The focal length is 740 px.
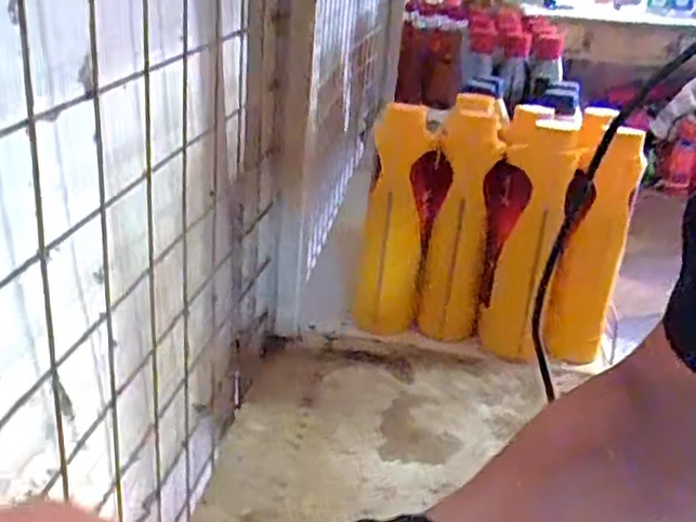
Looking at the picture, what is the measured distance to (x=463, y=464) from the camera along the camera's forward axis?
0.62 meters

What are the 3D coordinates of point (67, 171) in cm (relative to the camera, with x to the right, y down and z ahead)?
(-15.3, -4.9, 39.8)

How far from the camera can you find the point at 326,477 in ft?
1.95

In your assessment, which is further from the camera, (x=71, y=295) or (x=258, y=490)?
(x=258, y=490)

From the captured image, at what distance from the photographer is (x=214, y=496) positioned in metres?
0.56

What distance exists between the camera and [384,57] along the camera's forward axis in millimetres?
1624

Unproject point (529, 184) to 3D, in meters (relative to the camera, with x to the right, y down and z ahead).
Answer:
(0.182, -0.076, 0.754)

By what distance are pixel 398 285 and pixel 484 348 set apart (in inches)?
4.62

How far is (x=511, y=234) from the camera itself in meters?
0.77

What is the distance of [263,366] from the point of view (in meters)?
0.72

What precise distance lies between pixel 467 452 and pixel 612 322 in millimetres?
244

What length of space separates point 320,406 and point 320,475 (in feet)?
0.30

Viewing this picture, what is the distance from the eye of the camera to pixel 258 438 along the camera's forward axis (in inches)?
24.48

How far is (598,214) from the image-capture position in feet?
2.47

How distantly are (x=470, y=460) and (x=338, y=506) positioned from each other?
0.407 ft

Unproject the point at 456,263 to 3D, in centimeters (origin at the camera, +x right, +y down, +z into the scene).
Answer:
(11.3, 0.3, 78.1)

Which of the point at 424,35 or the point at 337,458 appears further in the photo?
the point at 424,35

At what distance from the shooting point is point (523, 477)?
337 mm

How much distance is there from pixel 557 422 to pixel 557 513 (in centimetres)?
4.9

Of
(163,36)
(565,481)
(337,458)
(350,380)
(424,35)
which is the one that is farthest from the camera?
(424,35)

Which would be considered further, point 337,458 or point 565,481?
point 337,458

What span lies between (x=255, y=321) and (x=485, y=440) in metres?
0.26

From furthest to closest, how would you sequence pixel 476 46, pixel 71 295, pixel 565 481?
pixel 476 46 → pixel 71 295 → pixel 565 481
